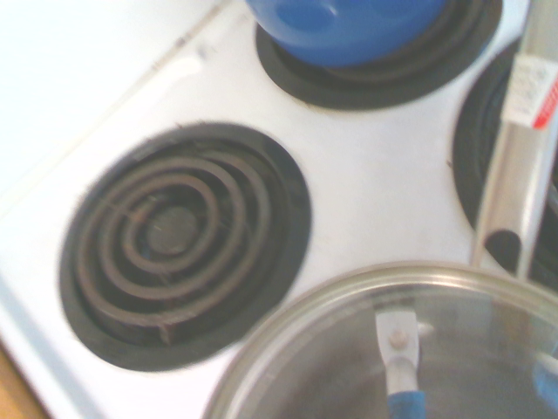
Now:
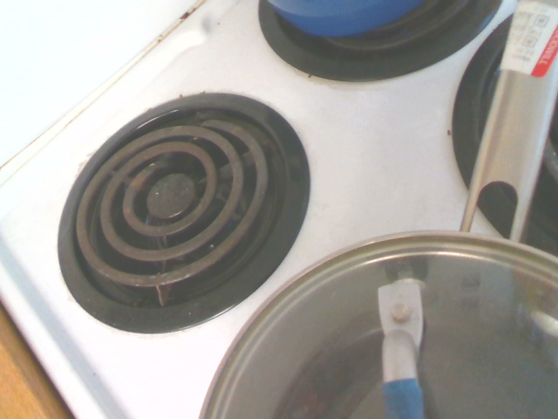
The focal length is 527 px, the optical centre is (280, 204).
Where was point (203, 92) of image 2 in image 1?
[201, 121]
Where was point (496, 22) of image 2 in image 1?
[493, 51]
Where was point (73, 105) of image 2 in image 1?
[70, 135]
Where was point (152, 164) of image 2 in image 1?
[152, 197]
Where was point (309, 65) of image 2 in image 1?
[307, 95]
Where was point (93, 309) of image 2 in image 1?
[96, 348]
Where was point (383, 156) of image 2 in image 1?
[384, 188]
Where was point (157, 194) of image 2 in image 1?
[158, 228]
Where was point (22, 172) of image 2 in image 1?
[19, 205]
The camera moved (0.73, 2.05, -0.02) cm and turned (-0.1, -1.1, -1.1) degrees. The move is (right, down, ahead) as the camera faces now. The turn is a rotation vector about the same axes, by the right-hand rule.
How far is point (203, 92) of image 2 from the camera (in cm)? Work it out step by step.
Same point in image 1: (201, 121)
Lens distortion: small
With the camera's turn undone = (201, 121) rotated by (0.1, 1.1, 1.1) degrees = (213, 119)
Shift in y = 119 - 92 = 27 px
Pixels from centre = 119 - 204 = -85 px
Depth = (focal length * move down - pixels from centre * move ahead) / shift = (527 * 2.05 - (-85) * (-0.02)) / 27 = (1080.35 - 1.7) / 27 = 1078.65 / 27 = 40.0 cm
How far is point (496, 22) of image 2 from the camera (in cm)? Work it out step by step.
Same point in image 1: (493, 51)
Lens distortion: small
With the camera's turn undone = (493, 51) rotated by (0.1, 1.1, 1.1) degrees = (508, 53)
Shift in y = 53 - 22 = 31 px
Pixels from centre = 53 - 204 = -151 px
Depth = (focal length * move down - pixels from centre * move ahead) / shift = (527 * 2.05 - (-151) * (-0.02)) / 31 = (1080.35 - 3.02) / 31 = 1077.33 / 31 = 34.8 cm
